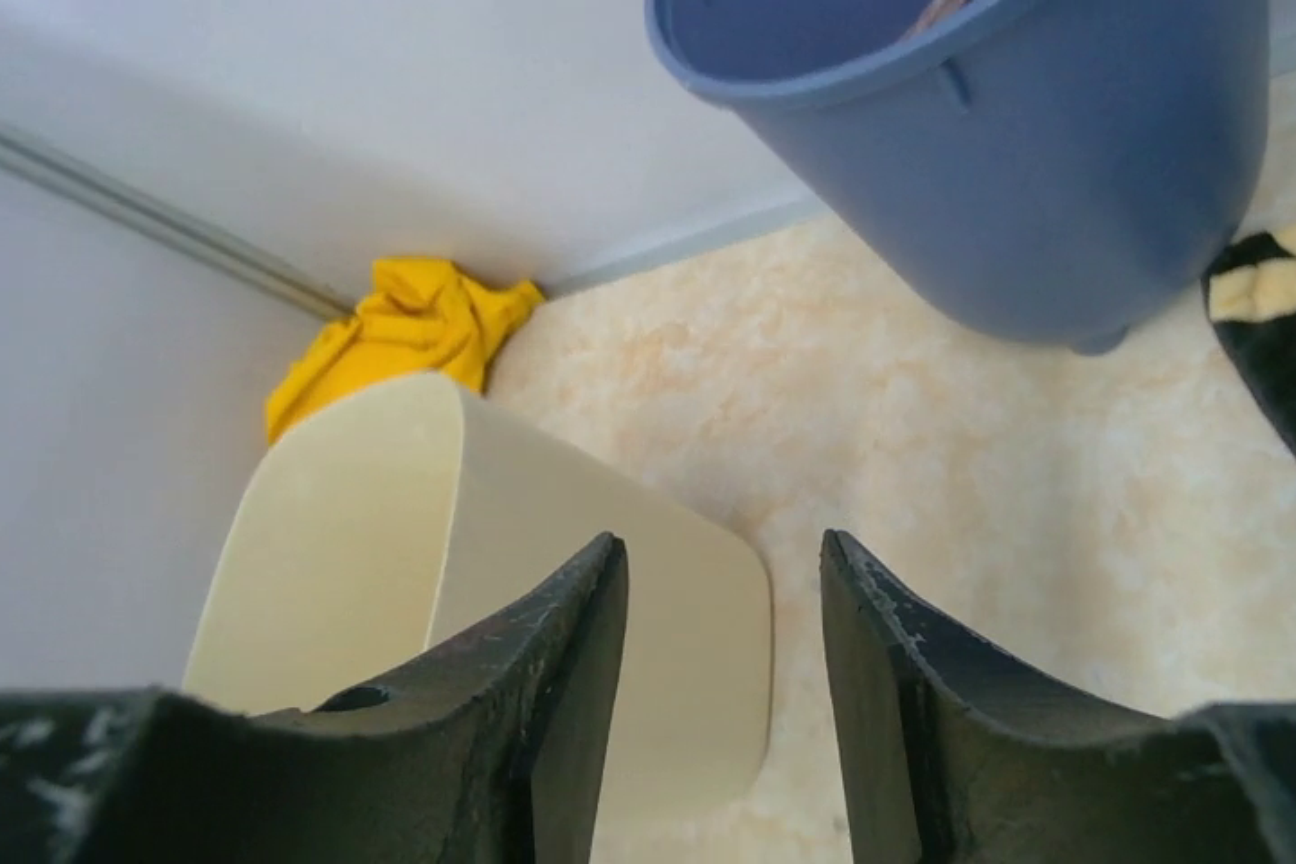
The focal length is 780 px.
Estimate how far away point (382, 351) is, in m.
0.81
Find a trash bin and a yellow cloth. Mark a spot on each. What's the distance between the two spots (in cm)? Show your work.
Trash bin: pixel (1026, 143), depth ≈ 29.7 cm
Yellow cloth: pixel (432, 323), depth ≈ 78.7 cm
Gap in the image plane ≈ 42.4 cm
Depth gap = 78.7 - 29.7 = 49.0 cm
Total distance = sqrt(gap in the image plane^2 + depth gap^2) = sqrt(42.4^2 + 49.0^2) = 64.8 cm
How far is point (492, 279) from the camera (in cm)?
85.3
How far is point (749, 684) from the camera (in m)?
0.47
